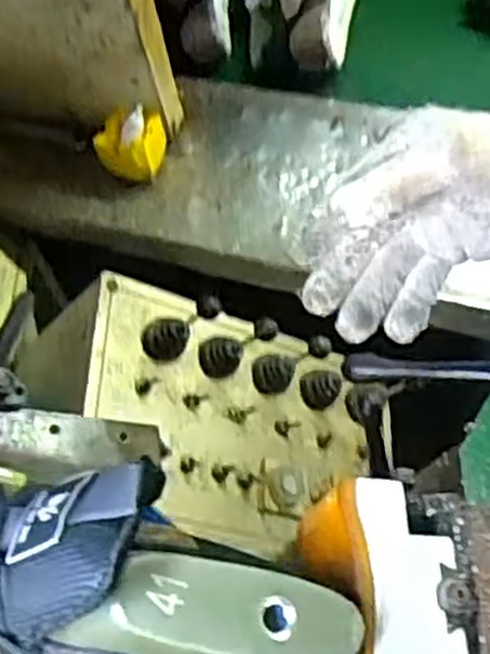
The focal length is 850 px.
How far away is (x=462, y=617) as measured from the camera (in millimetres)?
363

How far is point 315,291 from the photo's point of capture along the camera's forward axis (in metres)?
0.465

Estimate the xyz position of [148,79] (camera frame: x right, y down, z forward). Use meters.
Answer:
(-0.102, -0.262, 0.892)

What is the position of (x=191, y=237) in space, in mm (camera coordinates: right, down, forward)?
(-57, -96, 907)

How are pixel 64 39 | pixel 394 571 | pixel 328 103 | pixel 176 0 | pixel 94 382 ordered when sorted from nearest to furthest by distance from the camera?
pixel 394 571 → pixel 94 382 → pixel 64 39 → pixel 328 103 → pixel 176 0

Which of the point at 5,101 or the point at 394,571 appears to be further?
the point at 5,101

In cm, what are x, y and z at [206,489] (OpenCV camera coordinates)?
(-3.3, 14.0, 73.3)

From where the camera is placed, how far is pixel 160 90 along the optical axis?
2.993 ft

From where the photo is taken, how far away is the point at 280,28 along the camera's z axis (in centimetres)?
100.4

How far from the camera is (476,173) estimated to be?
40.2cm

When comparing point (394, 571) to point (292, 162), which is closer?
point (394, 571)

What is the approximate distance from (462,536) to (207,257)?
570mm

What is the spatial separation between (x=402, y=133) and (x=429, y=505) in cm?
18.9

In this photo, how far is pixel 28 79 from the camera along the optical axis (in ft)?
3.079

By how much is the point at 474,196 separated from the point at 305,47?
0.657 metres

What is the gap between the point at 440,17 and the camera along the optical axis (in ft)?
3.481

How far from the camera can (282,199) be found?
908 mm

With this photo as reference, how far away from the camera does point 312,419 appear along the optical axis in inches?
32.30

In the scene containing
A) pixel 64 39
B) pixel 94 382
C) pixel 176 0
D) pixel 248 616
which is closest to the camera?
pixel 248 616

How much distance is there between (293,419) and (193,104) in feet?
1.384

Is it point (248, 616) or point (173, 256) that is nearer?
point (248, 616)

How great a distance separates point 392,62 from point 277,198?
10.32 inches

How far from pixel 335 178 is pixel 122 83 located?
25.0cm
